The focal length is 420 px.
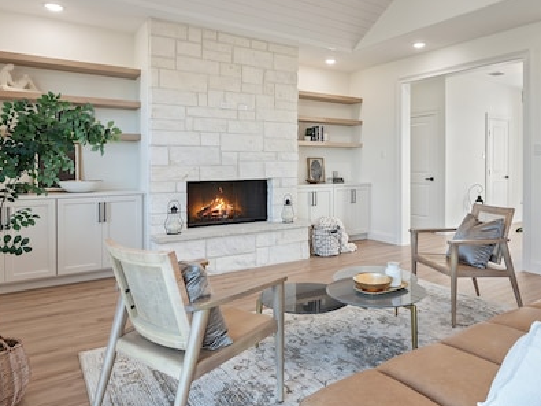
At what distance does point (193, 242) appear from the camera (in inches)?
180

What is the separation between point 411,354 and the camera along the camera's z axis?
1572 millimetres

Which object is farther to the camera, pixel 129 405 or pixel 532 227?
pixel 532 227

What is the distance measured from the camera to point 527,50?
13.4 ft

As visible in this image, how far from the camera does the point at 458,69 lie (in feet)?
16.0

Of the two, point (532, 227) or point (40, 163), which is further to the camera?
point (532, 227)

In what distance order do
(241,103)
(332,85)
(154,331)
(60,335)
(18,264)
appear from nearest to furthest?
(154,331)
(60,335)
(18,264)
(241,103)
(332,85)

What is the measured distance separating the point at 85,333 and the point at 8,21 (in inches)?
130

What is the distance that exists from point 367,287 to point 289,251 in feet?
8.70

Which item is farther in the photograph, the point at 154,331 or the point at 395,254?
the point at 395,254

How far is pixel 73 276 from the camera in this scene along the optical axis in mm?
4541

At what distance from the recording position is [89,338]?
124 inches

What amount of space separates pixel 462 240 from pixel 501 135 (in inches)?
222

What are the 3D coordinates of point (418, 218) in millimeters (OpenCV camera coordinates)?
(2616, 272, 7178)

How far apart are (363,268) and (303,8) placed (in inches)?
122

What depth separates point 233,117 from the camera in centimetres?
495

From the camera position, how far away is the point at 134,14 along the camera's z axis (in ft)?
14.2

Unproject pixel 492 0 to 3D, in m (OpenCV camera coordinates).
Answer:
(2.08, -1.89, 3.59)

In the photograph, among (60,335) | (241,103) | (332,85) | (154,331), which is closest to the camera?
(154,331)

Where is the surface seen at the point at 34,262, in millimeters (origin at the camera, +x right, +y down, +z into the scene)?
(-2142, 528, 4242)

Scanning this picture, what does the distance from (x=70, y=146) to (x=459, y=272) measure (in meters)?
2.63

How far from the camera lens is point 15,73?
4.51m

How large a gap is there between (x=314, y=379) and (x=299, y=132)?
4.50 meters
